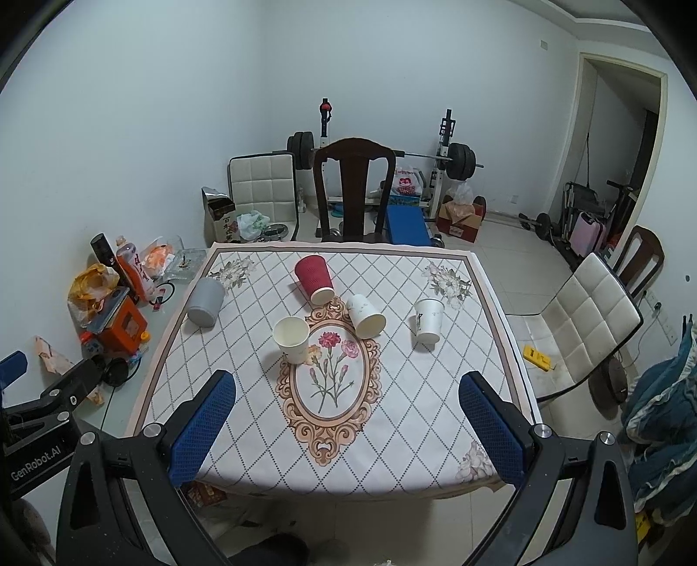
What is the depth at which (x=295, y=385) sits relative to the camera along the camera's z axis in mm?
518

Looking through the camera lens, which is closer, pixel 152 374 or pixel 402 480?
pixel 402 480

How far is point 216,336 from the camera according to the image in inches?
23.46

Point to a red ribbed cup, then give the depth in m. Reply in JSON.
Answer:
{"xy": [314, 279], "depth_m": 0.646}

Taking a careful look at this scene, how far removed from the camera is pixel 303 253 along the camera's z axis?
82.6 cm

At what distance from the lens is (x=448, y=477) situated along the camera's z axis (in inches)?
14.97

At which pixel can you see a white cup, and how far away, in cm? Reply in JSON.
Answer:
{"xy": [366, 315], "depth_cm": 56.3}

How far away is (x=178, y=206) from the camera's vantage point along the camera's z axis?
94.6cm

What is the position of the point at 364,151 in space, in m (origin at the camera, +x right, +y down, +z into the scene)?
(0.093, -0.724, 1.204)

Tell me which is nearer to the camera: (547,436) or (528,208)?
(547,436)

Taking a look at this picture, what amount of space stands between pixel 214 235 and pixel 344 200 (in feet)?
2.287

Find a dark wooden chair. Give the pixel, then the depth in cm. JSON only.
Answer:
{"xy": [353, 192], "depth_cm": 132.5}

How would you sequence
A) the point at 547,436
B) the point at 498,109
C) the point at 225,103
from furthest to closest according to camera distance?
the point at 498,109 > the point at 225,103 > the point at 547,436

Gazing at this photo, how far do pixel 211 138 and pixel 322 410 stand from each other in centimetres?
136.9

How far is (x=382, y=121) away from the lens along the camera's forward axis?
1.954 metres

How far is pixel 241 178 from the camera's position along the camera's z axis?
4.539ft

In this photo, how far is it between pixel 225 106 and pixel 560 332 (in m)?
2.062

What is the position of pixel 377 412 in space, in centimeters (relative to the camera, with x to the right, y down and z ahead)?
(6.1, 22.3, 48.2)

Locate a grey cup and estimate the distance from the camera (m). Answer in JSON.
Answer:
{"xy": [205, 302], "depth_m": 0.579}

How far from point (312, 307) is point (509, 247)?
2296mm

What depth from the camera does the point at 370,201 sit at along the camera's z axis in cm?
224.7

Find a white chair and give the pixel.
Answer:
(588, 322)
